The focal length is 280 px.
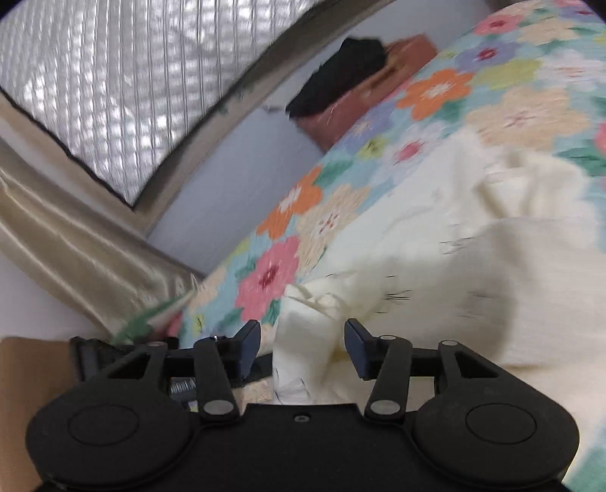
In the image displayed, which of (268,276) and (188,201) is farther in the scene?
(188,201)

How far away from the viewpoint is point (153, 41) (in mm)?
601

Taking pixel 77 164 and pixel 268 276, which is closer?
pixel 268 276

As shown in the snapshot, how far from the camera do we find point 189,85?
71.9 cm

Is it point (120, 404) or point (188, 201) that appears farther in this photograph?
point (188, 201)

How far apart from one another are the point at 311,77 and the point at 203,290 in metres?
0.678

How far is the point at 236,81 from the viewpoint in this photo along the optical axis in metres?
0.743

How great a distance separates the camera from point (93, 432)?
39 mm

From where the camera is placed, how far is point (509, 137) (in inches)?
9.05

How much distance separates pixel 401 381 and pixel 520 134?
31.9 centimetres

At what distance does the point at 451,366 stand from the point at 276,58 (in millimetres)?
957

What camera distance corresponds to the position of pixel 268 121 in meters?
0.840

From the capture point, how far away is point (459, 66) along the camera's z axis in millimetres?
388

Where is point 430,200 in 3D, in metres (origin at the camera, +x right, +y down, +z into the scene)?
(0.131, -0.064, 0.260)

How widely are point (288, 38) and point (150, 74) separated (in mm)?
463

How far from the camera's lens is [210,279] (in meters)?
0.655

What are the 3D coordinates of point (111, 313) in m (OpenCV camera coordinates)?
(-0.653, 0.176, 0.808)

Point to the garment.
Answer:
(474, 265)
